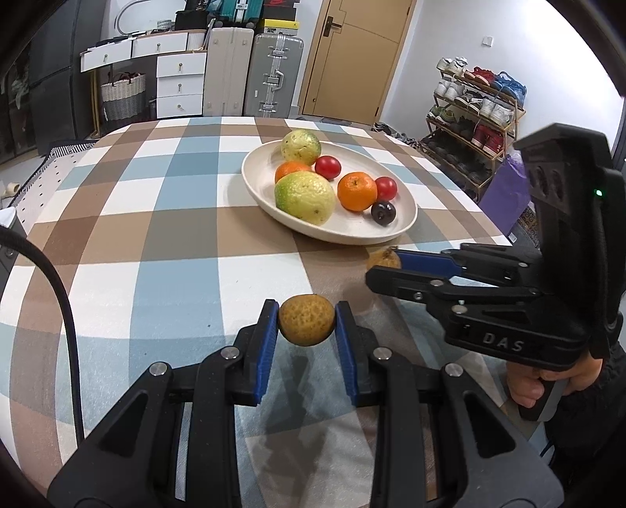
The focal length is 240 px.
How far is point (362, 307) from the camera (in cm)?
17.3
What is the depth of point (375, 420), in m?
0.113
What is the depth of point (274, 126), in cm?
41.4
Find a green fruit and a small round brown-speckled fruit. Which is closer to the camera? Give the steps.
Green fruit: pixel (305, 194), depth ≈ 18.2 cm
Small round brown-speckled fruit: pixel (307, 316), depth ≈ 10.7 cm
Depths: 10.7 < 18.2
Closer to the camera: small round brown-speckled fruit
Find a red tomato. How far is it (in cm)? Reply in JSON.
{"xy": [327, 166], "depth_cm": 27.2}
